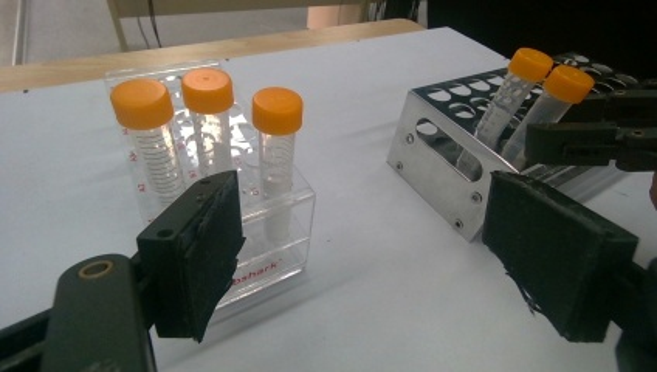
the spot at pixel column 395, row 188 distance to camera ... 28.2 cm.
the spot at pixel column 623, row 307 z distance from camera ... 6.1 cm.
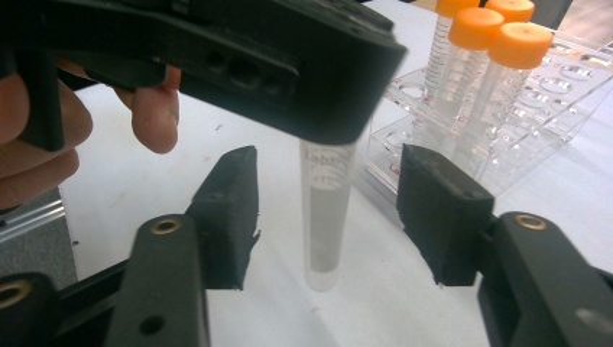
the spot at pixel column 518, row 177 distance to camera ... 22.5 cm.
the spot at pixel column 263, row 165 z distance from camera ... 24.9 cm.
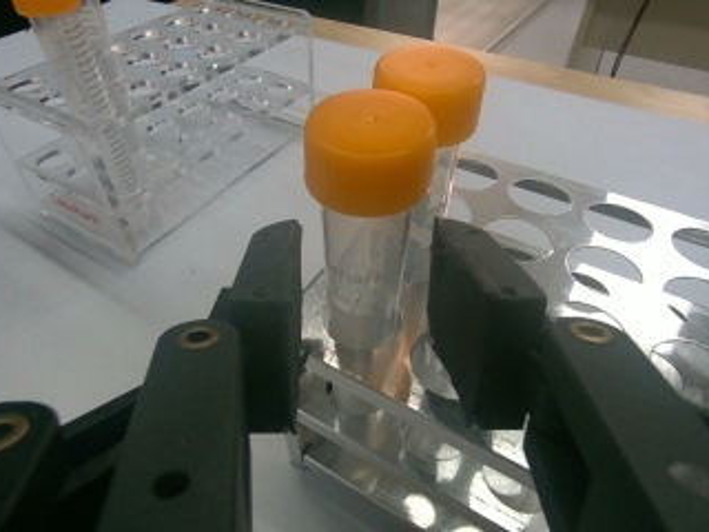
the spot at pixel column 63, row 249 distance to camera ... 23.3 cm.
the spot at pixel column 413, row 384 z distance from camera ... 10.0 cm.
